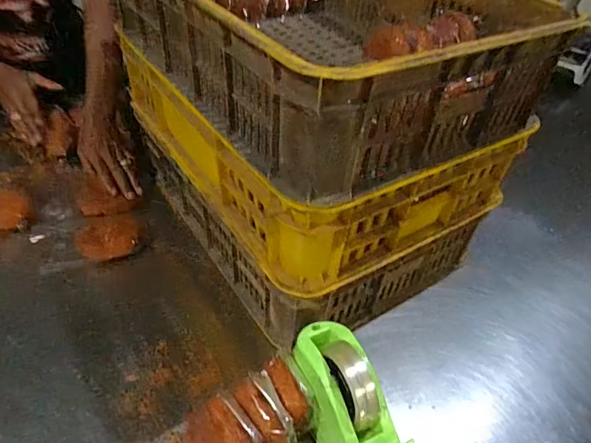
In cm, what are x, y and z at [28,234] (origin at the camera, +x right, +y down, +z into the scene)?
(-43.1, 2.1, 70.9)

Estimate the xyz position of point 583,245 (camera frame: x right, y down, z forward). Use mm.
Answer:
(519, 43, 790)

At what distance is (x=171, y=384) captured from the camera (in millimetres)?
577

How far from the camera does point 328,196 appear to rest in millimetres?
434

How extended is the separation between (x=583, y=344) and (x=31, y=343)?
0.822 meters

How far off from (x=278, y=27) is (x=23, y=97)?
55.3 centimetres

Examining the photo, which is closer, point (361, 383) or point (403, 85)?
point (403, 85)

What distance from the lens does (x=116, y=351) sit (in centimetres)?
61.7

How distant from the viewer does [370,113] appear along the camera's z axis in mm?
389

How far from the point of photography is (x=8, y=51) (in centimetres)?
105.0

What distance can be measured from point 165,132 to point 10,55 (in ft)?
2.016

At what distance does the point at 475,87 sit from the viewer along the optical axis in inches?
18.86

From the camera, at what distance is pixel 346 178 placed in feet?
1.407

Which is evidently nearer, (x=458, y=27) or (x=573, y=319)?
(x=458, y=27)

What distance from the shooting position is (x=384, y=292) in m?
0.677

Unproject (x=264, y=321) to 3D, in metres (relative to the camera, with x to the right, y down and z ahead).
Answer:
(-0.045, 0.145, 0.640)

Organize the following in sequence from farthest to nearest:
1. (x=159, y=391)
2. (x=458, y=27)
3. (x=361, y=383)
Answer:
1. (x=458, y=27)
2. (x=159, y=391)
3. (x=361, y=383)

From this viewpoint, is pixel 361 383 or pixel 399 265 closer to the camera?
pixel 361 383

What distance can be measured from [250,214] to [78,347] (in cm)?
31.5

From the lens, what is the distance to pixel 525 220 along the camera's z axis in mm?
851

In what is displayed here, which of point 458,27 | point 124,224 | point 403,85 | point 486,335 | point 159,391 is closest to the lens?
point 403,85

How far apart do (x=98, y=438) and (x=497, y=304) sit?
62.6cm

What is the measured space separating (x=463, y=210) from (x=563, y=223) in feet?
0.886
